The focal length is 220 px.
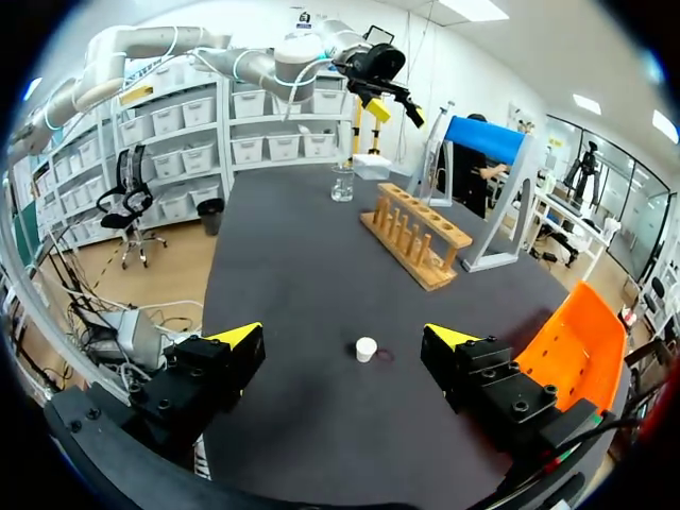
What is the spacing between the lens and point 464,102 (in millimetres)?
2511

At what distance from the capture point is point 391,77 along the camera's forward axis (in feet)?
1.045

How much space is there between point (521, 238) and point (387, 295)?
32.0 cm

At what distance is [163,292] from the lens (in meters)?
1.147

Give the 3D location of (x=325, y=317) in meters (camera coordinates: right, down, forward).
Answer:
(-0.024, 0.089, 0.279)

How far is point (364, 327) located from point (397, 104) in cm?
284.6

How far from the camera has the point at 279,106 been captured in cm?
157.4

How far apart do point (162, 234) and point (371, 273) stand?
2.321m

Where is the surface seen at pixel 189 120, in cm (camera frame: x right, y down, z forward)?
(-131.2, -108.3, 132.9)

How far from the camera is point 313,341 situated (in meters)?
0.247

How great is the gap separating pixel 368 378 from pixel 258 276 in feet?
0.725

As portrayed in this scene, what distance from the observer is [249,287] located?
12.16 inches

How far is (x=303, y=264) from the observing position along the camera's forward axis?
36.5 cm

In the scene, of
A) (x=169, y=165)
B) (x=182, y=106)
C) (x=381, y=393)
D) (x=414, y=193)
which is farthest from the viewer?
(x=169, y=165)

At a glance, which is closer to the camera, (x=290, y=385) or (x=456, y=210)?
(x=290, y=385)

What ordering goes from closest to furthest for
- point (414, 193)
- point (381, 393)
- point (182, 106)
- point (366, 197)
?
1. point (381, 393)
2. point (414, 193)
3. point (366, 197)
4. point (182, 106)

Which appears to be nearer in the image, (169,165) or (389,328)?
(389,328)

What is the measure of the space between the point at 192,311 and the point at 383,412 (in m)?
1.326

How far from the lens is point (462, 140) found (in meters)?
0.399

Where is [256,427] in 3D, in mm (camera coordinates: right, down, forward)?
(-85, 173, 152)

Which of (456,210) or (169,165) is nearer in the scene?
(456,210)

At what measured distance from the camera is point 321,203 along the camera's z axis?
565 millimetres

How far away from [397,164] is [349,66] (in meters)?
2.665
